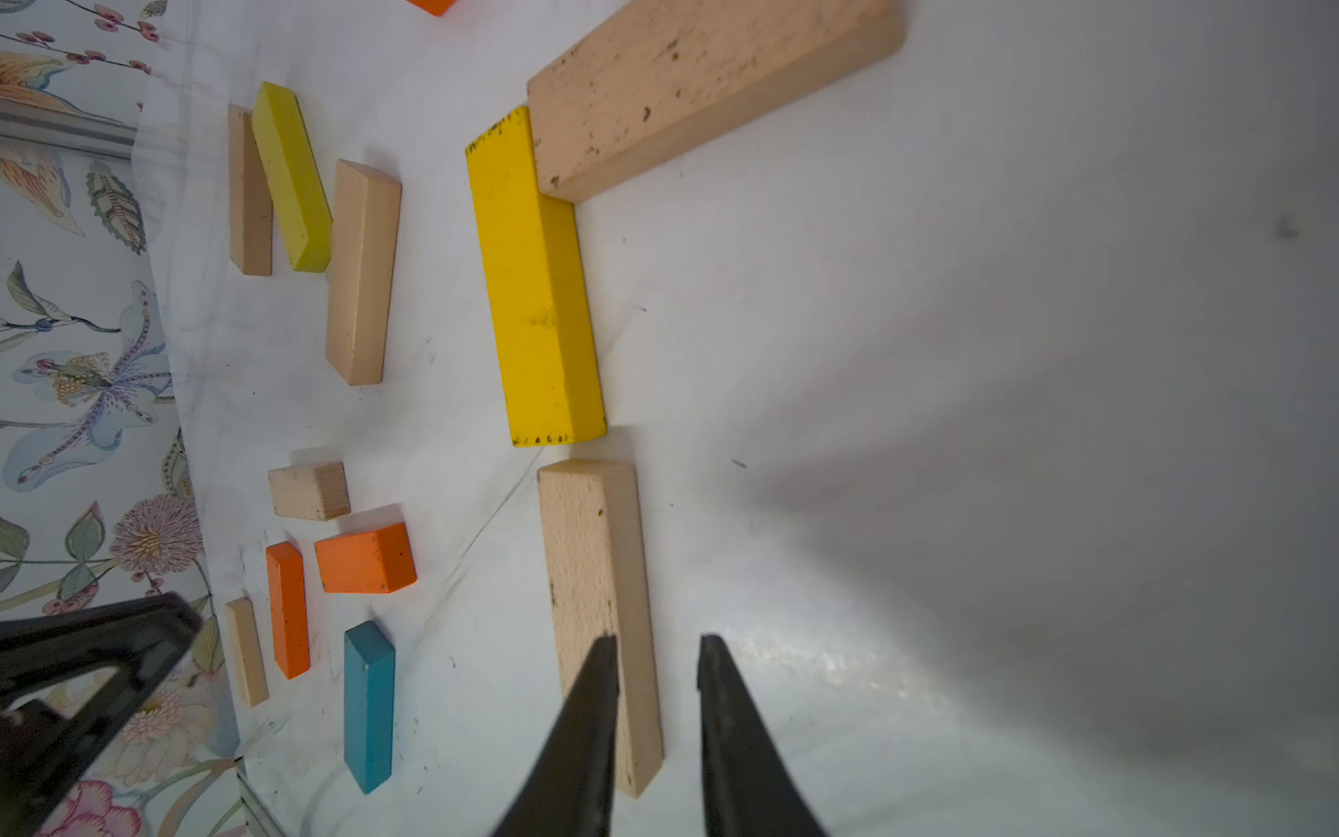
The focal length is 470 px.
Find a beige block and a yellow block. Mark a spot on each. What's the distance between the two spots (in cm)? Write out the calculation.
Beige block: pixel (588, 492), depth ≈ 12.8 cm
Yellow block: pixel (527, 222), depth ≈ 13.1 cm
Offset in the image plane ≈ 7.2 cm
Depth offset = 13.1 - 12.8 = 0.3 cm
Straight-line distance = sqrt(offset in the image plane^2 + depth offset^2) = sqrt(7.2^2 + 0.3^2) = 7.2 cm
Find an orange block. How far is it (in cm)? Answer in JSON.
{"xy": [365, 562], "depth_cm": 22.6}
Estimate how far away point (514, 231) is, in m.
0.134
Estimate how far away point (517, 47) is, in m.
0.146
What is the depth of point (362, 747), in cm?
25.6
